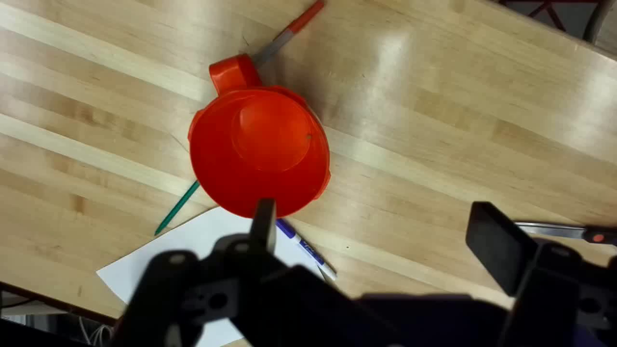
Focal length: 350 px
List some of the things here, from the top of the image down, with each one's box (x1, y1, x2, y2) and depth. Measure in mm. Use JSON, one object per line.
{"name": "red plastic cup", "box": [188, 54, 330, 218], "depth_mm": 418}
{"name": "white paper sheet", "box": [97, 207, 323, 347], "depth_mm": 479}
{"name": "blue marker", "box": [276, 219, 336, 280], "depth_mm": 458}

